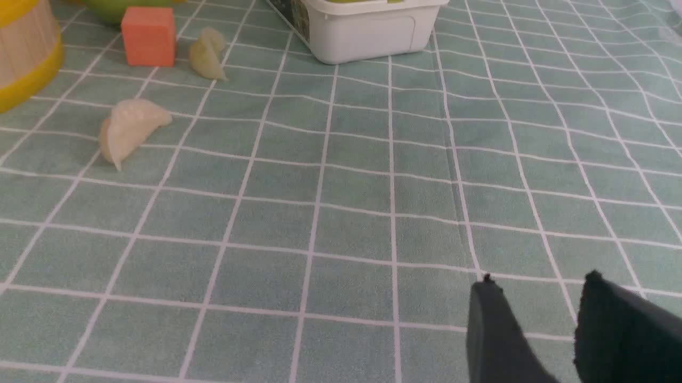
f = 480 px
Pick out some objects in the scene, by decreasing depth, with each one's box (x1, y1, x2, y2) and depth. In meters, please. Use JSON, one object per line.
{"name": "white plastic container", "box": [268, 0, 448, 64], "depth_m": 0.402}
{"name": "orange block", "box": [121, 7, 176, 66], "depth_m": 0.378}
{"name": "yellow cylindrical container", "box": [0, 0, 63, 113], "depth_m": 0.338}

